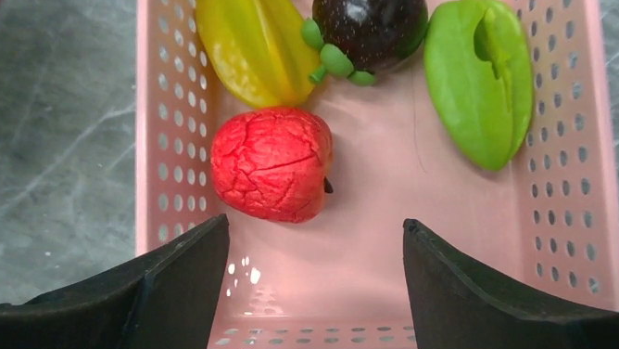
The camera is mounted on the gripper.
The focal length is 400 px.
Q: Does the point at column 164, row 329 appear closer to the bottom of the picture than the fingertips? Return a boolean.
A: True
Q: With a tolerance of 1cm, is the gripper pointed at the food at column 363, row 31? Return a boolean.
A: False
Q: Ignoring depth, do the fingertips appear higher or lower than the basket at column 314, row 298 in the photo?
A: Higher
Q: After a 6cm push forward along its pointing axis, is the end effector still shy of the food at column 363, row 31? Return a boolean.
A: True
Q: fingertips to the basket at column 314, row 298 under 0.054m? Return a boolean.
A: False
